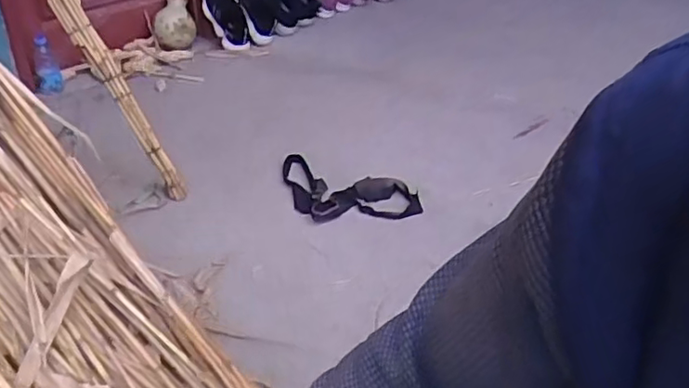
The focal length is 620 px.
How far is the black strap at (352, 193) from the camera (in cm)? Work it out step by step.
Edges: (282, 177), (422, 212)
Physical span ≈ 34.0 cm
Span in the image = √((422 − 282)² + (212 − 177)²) = 144 px
Depth = focal length × physical span ÷ span in the image = 620 × 34.0 ÷ 144 = 146.4 cm
